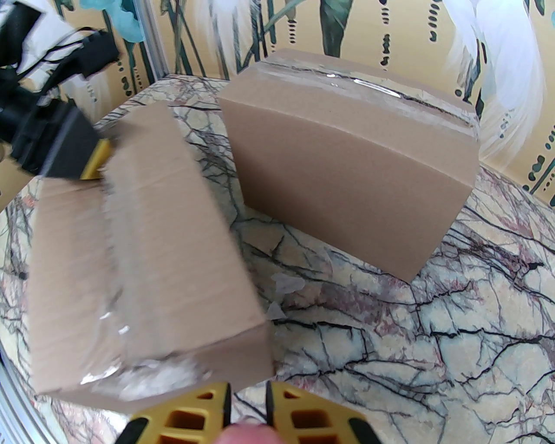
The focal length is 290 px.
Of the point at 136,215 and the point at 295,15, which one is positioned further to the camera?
the point at 295,15

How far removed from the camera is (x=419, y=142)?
17.6 centimetres

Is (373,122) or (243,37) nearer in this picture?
(373,122)

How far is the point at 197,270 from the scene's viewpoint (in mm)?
145

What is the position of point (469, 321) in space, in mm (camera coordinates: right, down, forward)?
(248, 109, 238)

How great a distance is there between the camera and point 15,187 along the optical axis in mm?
534

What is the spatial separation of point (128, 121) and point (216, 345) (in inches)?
8.55

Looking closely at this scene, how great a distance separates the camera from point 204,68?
680mm

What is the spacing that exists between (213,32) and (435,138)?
0.601 metres

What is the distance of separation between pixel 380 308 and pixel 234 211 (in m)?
0.213

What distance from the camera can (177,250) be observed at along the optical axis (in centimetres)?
15.3

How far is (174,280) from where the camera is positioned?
0.468 feet

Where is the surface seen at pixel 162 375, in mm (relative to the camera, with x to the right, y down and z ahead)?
(-46, 78, 132)

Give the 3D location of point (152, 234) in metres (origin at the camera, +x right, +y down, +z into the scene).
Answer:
(-0.056, 0.006, 0.161)

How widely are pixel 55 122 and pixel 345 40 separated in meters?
0.487

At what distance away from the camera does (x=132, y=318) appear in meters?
0.132

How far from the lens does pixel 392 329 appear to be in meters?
0.256

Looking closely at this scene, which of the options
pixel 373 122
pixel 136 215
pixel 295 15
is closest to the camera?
pixel 136 215

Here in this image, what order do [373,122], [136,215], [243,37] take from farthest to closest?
1. [243,37]
2. [373,122]
3. [136,215]

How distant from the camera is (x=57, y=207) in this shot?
0.598 ft

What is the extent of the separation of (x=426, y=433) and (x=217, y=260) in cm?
26.4

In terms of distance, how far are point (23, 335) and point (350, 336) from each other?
42.2 cm
